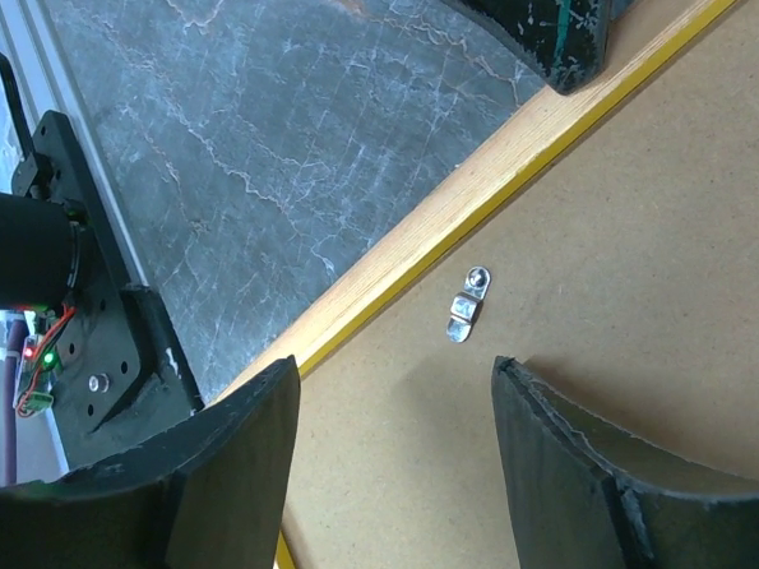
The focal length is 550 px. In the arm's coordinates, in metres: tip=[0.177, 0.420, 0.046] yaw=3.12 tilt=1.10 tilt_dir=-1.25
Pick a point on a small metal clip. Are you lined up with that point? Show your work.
Small metal clip: pixel (464, 309)
Spot straight below the gripper: (441, 369)
Offset right in the picture ≈ 0.010 m
Offset up in the picture ≈ 0.018 m
Picture right, in the arm's axes = (cos(yaw), sin(yaw)) = (cos(3.12), sin(3.12)) = (-1.000, 0.022)
Picture up, in the arm's axes = (-sin(yaw), cos(yaw)) = (-0.022, -1.000)
Move = offset right * picture right + offset up * picture up = 0.010 * (-1.000, 0.022) + 0.018 * (-0.022, -1.000) = (-0.010, -0.018) m
Target = tip + move = (0.177, 0.420) + (-0.010, -0.018) = (0.167, 0.402) m
Distance to move = sqrt((-0.010)^2 + (-0.018)^2) = 0.021 m
Lined up (within 0.02 m)? 0.021 >= 0.02, so no
